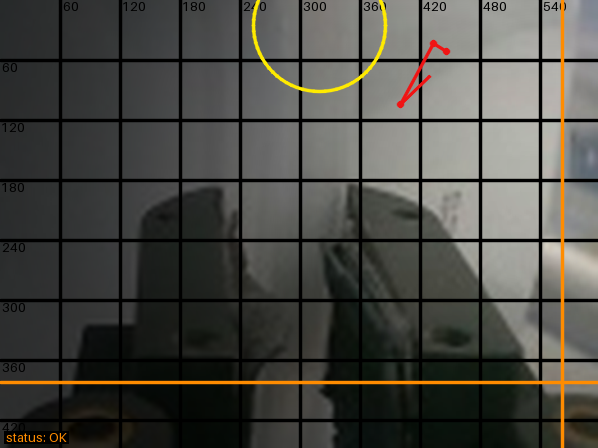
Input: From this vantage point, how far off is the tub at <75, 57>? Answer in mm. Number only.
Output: 147
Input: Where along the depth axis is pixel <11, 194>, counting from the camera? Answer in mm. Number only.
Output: 169
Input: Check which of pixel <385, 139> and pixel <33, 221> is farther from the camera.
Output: pixel <33, 221>
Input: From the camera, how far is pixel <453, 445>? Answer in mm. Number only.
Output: 77
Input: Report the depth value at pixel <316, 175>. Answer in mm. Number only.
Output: 110
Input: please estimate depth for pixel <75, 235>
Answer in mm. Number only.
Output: 161
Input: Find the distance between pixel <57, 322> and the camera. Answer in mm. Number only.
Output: 169
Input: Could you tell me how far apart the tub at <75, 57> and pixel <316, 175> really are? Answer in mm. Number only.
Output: 55
